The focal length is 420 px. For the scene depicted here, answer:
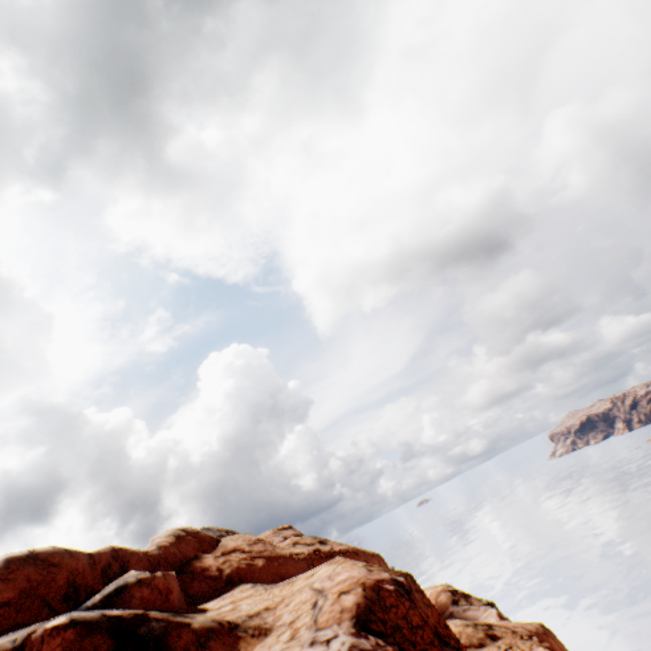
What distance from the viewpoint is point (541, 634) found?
30.5 meters

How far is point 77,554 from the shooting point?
74.4 feet

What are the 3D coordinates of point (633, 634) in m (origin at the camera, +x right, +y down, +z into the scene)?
(36.01, 37.04, 54.01)

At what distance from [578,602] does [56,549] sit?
250 feet

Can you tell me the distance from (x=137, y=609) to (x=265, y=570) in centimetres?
1226

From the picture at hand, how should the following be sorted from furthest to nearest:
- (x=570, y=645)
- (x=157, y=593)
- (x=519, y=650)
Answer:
(x=570, y=645) > (x=519, y=650) > (x=157, y=593)

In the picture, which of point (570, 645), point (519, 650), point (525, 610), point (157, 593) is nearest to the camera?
point (157, 593)

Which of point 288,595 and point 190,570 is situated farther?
point 190,570

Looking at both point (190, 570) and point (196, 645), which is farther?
point (190, 570)

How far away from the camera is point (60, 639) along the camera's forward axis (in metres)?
15.1

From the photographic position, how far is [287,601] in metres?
21.6

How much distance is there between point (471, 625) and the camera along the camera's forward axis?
92.5ft

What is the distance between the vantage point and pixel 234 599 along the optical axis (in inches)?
932

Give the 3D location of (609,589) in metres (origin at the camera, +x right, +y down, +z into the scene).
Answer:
(41.75, 39.85, 67.65)

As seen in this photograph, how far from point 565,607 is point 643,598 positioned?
39.5 ft

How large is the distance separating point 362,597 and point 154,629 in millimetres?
9207

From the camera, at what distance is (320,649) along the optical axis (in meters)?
16.8

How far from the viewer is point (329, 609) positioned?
63.3 feet

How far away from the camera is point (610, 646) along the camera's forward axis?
5379 cm

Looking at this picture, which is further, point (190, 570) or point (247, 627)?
point (190, 570)

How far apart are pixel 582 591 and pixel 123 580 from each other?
76.8m

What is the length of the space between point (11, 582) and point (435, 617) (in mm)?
21272

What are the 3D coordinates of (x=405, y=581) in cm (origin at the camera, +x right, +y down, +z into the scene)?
(380, 1305, 2189)
